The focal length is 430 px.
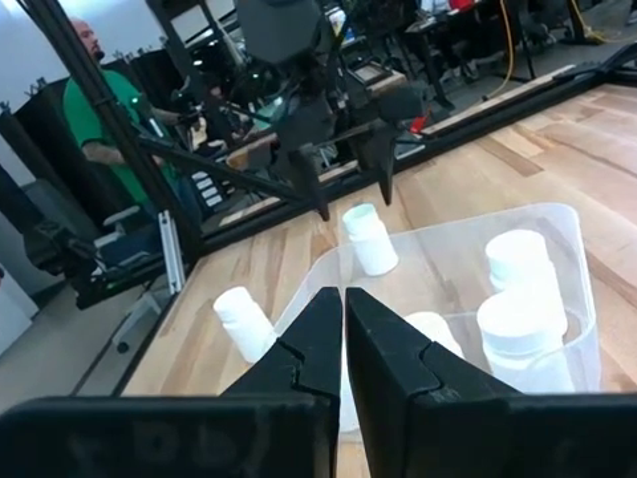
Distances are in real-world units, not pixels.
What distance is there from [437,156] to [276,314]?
39.3cm

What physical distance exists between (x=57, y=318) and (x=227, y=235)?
3.915 metres

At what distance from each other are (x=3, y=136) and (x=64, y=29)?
12.058 ft

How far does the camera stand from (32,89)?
3.621 meters

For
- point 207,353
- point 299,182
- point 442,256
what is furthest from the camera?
point 207,353

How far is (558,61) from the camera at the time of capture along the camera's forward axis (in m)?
3.596

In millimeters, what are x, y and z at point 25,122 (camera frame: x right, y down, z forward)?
(-2346, -932, 3381)

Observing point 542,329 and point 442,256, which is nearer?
point 542,329

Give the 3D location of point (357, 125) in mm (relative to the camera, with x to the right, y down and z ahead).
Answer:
(37, -107, 409)

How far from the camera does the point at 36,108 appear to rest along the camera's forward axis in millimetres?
3332

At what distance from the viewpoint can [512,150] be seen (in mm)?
608

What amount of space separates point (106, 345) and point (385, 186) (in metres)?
3.017

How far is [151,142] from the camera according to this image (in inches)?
28.42

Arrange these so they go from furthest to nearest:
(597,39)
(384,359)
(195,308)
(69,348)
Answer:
1. (597,39)
2. (69,348)
3. (195,308)
4. (384,359)

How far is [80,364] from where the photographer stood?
2869mm

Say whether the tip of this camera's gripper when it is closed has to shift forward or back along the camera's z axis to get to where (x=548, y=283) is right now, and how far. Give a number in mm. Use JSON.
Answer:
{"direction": "forward", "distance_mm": 162}

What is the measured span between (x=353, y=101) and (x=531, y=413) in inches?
15.43

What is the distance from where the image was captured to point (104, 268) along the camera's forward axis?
2.882ft

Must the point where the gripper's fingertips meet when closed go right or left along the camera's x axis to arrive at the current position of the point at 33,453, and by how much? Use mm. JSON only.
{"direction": "left", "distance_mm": 31}

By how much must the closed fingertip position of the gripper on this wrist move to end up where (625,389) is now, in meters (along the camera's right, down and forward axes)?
(0.171, 0.070, 0.145)

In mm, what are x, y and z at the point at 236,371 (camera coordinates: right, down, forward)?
(-83, 133, 436)

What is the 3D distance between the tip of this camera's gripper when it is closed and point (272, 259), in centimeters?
54.7

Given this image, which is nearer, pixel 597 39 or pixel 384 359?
pixel 384 359

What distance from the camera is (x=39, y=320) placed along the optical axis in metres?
4.153

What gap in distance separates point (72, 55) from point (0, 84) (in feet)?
12.819

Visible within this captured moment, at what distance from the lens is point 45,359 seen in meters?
3.196

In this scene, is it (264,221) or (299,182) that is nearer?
(299,182)
